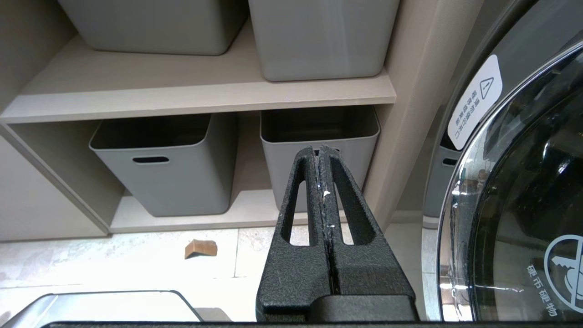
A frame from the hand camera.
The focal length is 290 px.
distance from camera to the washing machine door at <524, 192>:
0.260 metres
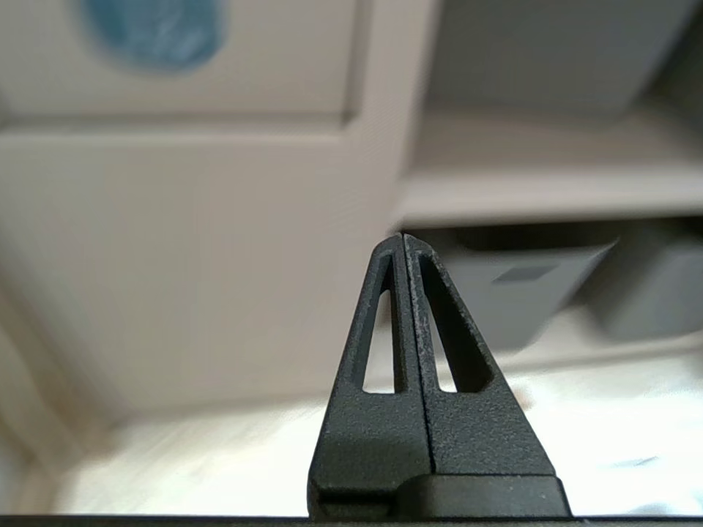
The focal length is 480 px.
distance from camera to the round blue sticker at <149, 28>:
0.356 metres
